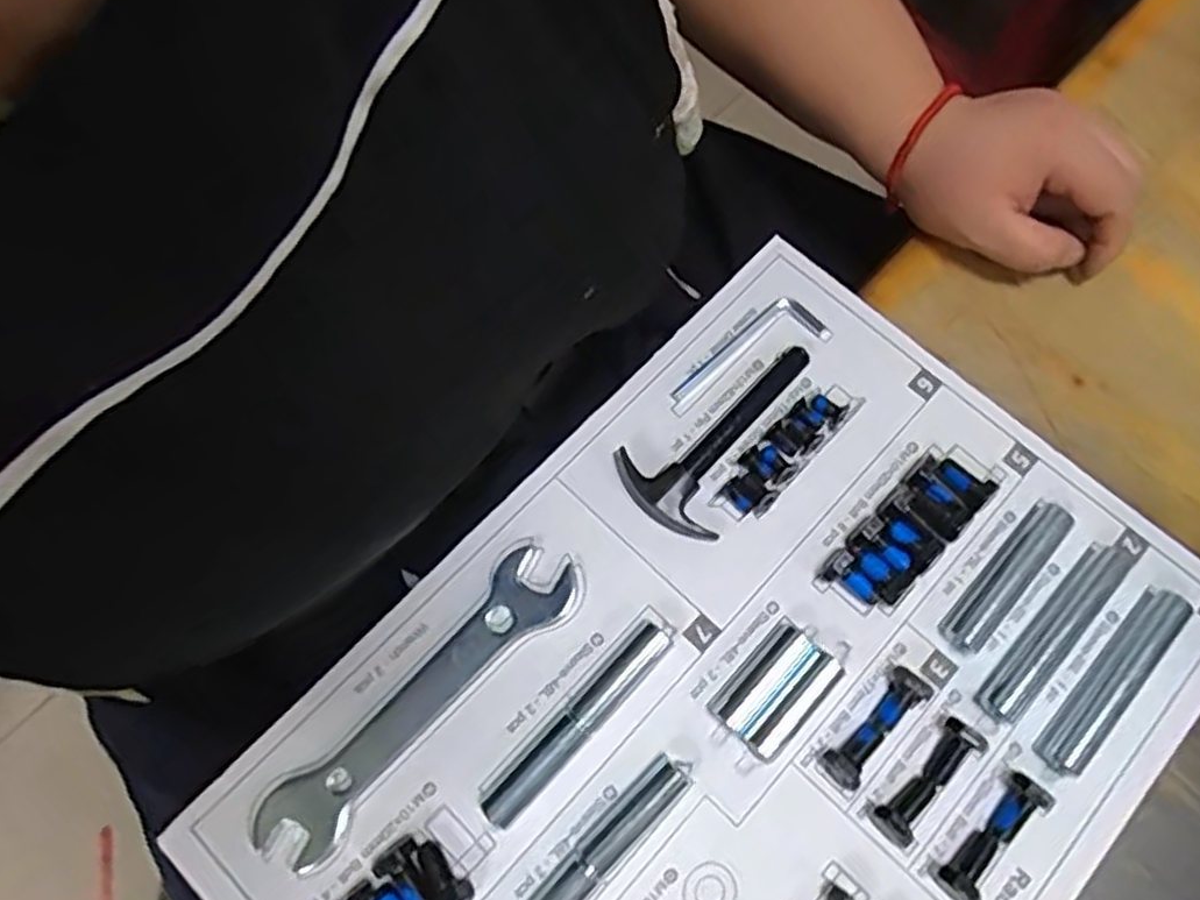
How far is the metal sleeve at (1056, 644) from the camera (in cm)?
34.2
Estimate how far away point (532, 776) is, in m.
0.314
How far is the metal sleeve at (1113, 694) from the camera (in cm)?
33.6
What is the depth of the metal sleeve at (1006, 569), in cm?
35.0
